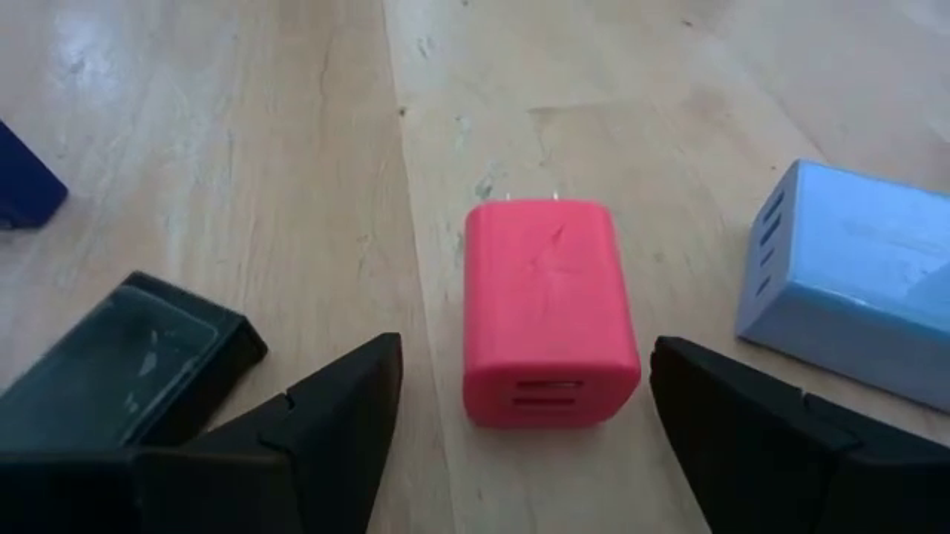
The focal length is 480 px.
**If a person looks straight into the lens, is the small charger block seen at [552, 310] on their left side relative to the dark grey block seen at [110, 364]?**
Yes.

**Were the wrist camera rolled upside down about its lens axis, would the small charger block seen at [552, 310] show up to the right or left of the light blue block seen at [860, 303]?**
Right.

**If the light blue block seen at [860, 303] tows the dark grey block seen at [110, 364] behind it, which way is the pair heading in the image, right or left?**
Right.

